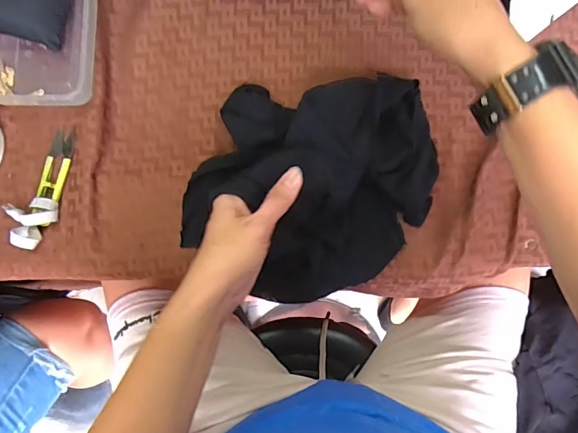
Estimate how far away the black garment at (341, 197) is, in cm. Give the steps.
Opposite edges: (183, 192), (433, 191)
Actual size ≈ 24.5 cm
Size in pixels = √((433 − 183)² + (192 − 191)²) = 250 px
Focal length ≈ 430 px
Depth = focal length × actual size / size in pixels = 430 × 24.5 / 250 = 42.1 cm
